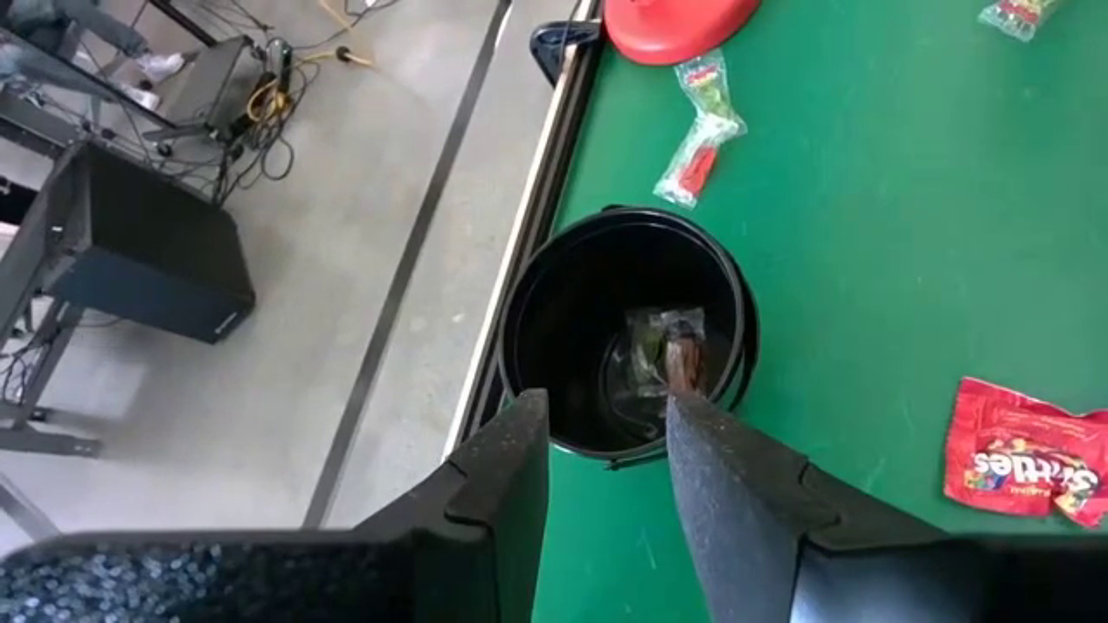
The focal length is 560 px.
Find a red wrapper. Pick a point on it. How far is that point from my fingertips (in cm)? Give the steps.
Where the fingertips would meet: pixel (610, 414), depth ~ 11.0 cm
Red wrapper: pixel (1025, 449), depth ~ 28.8 cm
Ahead = object depth - fingertip depth = 28.8 - 11.0 = 17.8 cm
Right of the fingertips ~ 23.2 cm
Down from the fingertips ~ 5.0 cm
Total distance = sqrt(ahead**2 + right**2 + down**2) = sqrt(17.8**2 + 23.2**2 + 5.0**2) = 29.7 cm
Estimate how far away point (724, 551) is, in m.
0.079
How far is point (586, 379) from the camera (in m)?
0.412
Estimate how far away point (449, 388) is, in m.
1.554
